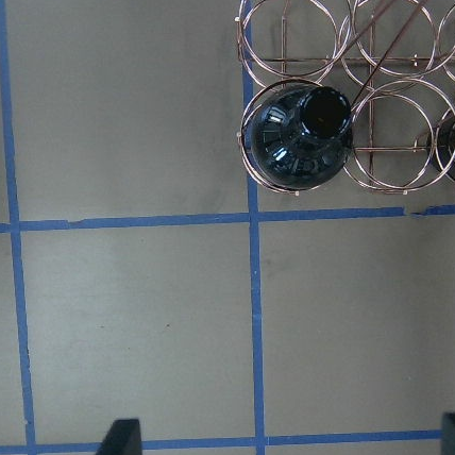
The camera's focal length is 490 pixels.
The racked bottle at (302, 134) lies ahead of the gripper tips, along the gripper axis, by 9.9 centimeters.
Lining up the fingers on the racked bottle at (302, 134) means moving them 1.4 centimeters to the right and 10.6 centimeters up.
